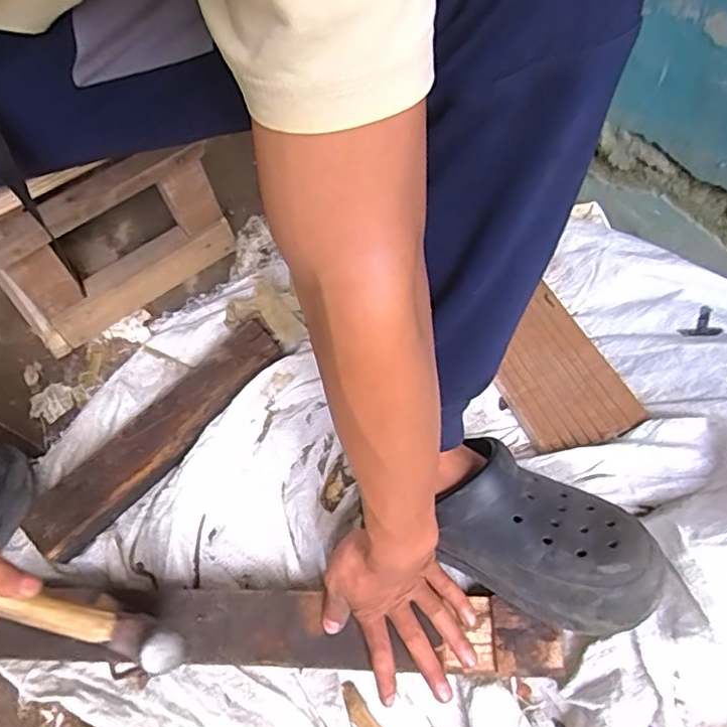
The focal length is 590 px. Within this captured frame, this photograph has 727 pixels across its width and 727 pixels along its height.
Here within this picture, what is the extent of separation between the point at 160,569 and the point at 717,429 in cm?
56.2

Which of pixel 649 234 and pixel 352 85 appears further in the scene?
pixel 649 234

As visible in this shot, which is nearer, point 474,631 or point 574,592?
point 574,592

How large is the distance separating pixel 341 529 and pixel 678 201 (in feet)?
1.70

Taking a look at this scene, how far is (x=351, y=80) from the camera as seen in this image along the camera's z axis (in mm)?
220

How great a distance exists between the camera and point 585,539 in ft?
1.52

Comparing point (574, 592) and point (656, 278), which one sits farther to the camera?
point (656, 278)

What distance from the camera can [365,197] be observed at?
248mm

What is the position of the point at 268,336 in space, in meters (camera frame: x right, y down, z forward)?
(-0.111, -0.031, 0.680)

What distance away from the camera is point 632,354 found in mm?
644

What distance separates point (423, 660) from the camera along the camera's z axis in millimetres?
482

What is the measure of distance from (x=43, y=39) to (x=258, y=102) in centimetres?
16.6

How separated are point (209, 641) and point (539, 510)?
30.6cm

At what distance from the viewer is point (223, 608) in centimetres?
53.0

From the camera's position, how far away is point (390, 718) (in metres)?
0.51

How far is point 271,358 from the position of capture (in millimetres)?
673

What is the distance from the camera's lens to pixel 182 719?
0.52 metres

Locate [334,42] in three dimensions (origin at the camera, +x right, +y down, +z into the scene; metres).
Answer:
(-0.011, -0.116, 0.210)

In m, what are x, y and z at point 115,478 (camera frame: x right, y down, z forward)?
(-0.253, 0.117, 0.597)

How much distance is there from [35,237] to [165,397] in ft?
0.67

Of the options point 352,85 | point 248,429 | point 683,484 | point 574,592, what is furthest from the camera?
point 248,429

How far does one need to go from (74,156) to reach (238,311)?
31.7 centimetres

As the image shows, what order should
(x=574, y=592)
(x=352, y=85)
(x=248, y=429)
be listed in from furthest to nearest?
(x=248, y=429), (x=574, y=592), (x=352, y=85)
